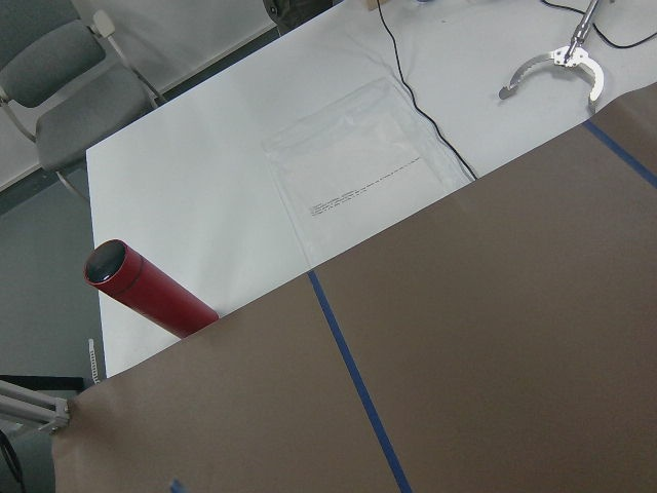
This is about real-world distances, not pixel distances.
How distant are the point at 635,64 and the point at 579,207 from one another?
0.382 meters

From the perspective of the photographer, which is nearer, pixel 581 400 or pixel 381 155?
pixel 581 400

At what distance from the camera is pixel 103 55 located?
1967mm

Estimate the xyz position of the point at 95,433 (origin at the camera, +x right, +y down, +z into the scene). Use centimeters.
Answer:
(-30.0, 23.8, 61.4)

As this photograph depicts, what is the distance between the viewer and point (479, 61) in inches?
34.31

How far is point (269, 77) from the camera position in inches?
41.29

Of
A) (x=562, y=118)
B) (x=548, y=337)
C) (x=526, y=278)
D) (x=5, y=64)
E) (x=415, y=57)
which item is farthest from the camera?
(x=5, y=64)

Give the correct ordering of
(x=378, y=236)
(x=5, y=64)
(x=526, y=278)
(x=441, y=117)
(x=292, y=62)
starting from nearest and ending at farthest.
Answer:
(x=526, y=278), (x=378, y=236), (x=441, y=117), (x=292, y=62), (x=5, y=64)

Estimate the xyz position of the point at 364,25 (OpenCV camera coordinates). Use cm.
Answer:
(7.8, -48.6, 103.5)

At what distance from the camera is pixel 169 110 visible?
1111 mm

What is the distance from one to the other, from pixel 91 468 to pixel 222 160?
589 millimetres

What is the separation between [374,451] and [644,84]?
0.686 m

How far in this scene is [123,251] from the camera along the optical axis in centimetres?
58.5

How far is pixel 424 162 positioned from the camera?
2.604ft

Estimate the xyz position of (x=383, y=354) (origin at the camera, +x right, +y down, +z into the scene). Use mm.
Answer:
(62, 120, 543)

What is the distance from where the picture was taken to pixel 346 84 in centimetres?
95.5

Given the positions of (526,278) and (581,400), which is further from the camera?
(526,278)

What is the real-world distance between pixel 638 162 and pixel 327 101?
1.860 feet

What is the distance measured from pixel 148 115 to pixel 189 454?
837 millimetres

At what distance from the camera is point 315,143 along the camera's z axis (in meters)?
0.900

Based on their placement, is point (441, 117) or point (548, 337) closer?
point (548, 337)

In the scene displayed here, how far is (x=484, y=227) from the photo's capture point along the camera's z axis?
0.581 meters

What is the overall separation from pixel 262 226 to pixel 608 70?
62.6cm
